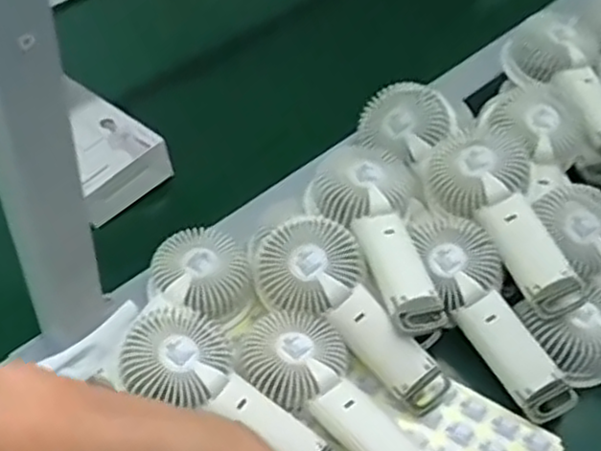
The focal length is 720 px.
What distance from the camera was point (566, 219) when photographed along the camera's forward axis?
2.040ft

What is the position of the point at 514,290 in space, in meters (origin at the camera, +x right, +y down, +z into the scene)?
(0.171, 0.055, 0.605)

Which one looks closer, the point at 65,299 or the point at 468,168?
the point at 65,299

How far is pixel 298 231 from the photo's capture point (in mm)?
599

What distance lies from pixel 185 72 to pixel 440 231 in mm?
1281

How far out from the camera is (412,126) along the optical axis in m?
0.686

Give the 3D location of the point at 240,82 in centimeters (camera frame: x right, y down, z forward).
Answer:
(-15.4, -34.8, 184.5)

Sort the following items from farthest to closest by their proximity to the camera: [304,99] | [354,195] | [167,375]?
[304,99] > [354,195] > [167,375]

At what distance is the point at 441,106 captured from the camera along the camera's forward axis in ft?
2.338

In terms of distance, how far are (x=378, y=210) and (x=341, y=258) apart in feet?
0.170

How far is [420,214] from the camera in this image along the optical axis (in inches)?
26.01

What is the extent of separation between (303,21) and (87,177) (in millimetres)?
1264

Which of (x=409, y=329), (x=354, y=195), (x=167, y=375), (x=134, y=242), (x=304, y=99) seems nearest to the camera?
(x=167, y=375)

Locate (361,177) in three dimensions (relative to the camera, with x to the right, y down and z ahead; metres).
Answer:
(0.049, -0.037, 0.612)

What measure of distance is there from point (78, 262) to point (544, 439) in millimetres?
370

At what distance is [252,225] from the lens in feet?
2.145

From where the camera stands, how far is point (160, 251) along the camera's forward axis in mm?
587

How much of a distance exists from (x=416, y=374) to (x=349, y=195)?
0.157 meters

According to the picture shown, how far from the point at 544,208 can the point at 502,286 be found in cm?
7.2

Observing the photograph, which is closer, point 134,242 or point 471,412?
point 471,412

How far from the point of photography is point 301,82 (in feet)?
6.134

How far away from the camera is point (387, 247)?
583 mm
